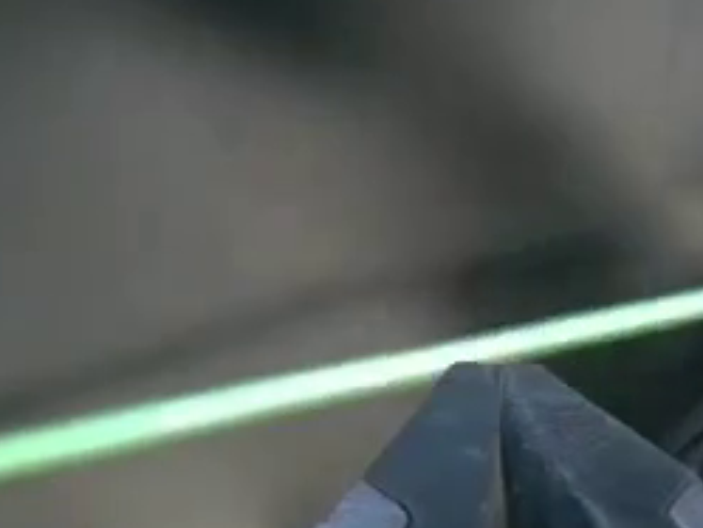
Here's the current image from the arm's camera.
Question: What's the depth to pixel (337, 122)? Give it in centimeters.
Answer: approx. 14.3 cm

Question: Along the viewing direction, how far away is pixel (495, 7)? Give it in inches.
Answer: approx. 5.4 in

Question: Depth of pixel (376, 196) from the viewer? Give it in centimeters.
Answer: approx. 15.2 cm

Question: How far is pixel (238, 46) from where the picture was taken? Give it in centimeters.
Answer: approx. 13.4 cm

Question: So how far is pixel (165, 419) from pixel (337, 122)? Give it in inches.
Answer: approx. 2.5 in

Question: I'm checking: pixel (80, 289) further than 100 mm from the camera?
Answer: yes

